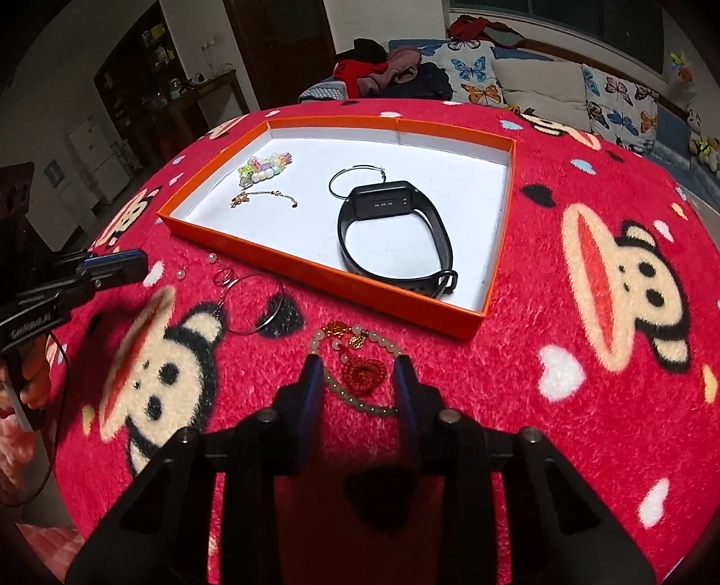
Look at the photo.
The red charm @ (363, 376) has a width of 0.8 inches.
